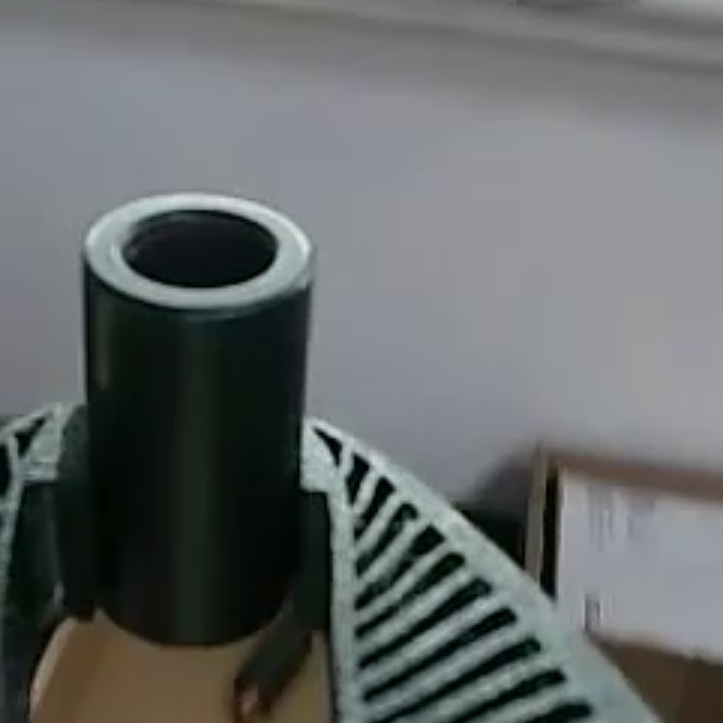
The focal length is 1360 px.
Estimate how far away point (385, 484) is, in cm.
12.3
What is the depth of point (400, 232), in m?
0.592
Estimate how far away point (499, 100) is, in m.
0.557
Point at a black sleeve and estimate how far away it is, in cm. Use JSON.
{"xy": [196, 400], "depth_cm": 11.7}
